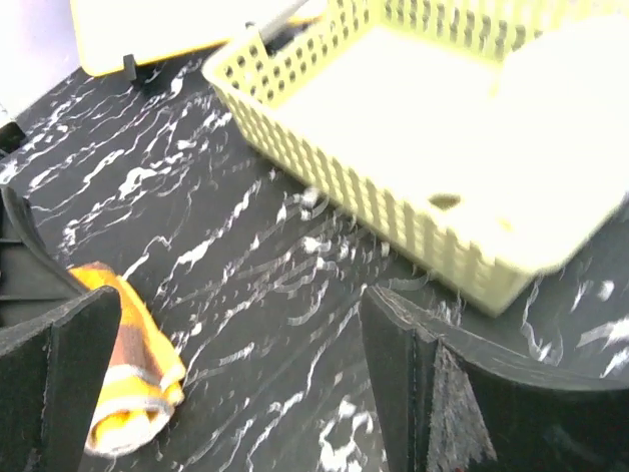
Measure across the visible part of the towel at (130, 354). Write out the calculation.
Actual size ≈ 12.6 cm
Edges: (124, 279), (138, 447)
Size in the image = √((138 - 124)² + (447 - 279)²) = 169 px
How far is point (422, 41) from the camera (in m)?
0.411
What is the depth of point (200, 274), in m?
0.354
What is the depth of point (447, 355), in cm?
8.4
